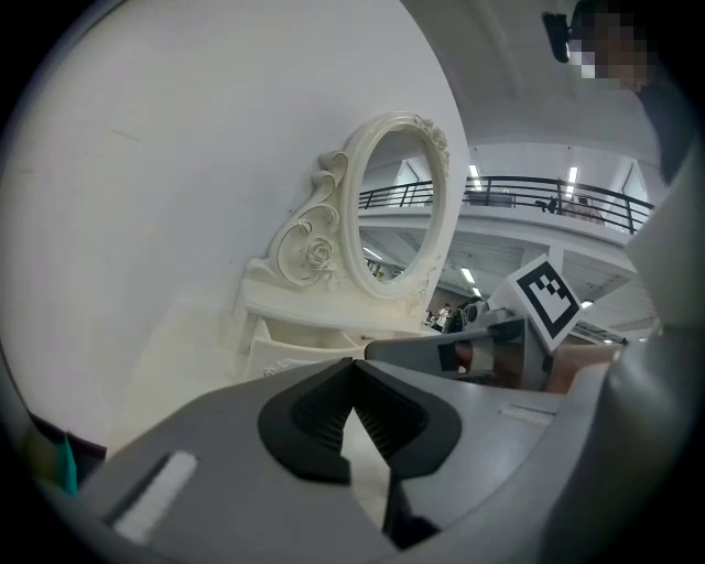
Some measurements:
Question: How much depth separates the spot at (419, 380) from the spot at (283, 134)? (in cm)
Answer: 19.5

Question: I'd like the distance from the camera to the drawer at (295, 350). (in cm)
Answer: 16.9

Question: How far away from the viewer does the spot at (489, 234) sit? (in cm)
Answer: 235.9

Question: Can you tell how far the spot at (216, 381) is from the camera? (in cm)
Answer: 14.9

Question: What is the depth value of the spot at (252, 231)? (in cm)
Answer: 29.8

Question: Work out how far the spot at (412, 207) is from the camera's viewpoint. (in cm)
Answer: 349.9

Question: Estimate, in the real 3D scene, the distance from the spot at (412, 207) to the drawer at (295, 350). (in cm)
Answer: 404.0

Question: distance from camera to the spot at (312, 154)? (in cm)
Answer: 32.1

